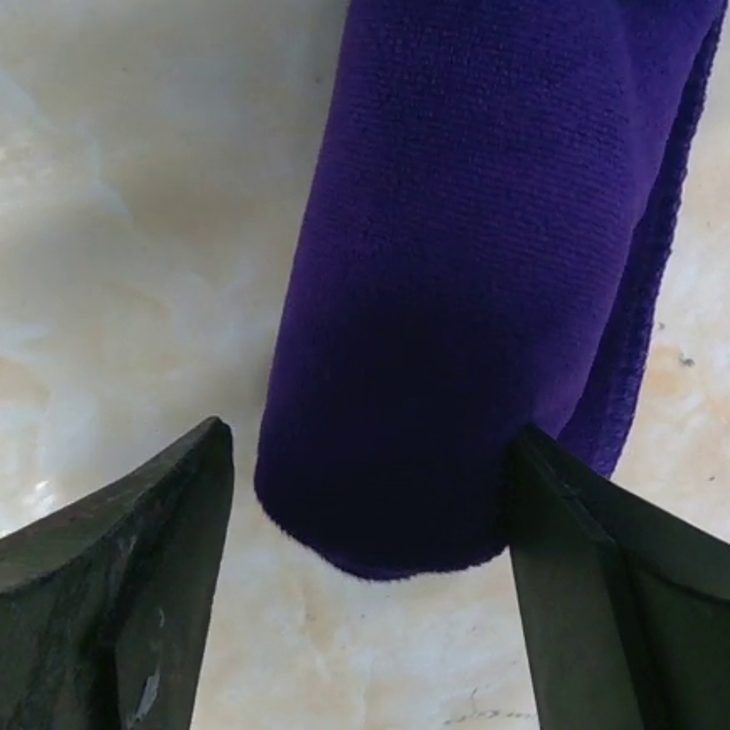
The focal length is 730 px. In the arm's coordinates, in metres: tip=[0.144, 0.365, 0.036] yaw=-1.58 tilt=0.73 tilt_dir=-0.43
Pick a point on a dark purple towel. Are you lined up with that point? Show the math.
Dark purple towel: at (520, 86)
Where the gripper would land if lowered straight down: (369, 431)
Gap right in the image ≈ 0.015 m
Gap up in the image ≈ 0.066 m
Image right, in the arm's axes = (cos(yaw), sin(yaw)) = (cos(-1.58), sin(-1.58)) = (-0.009, -1.000)
Image up, in the arm's axes = (-sin(yaw), cos(yaw)) = (1.000, -0.009)
Move = gap right * image right + gap up * image up = 0.015 * (-0.009, -1.000) + 0.066 * (1.000, -0.009) = (0.066, -0.016) m
Target = tip + move = (0.144, 0.365) + (0.066, -0.016) = (0.210, 0.349) m
Length of the move = sqrt(0.066^2 + (-0.016)^2) = 0.068 m
Lined up (within 0.02 m)? 0.068 >= 0.02, so no
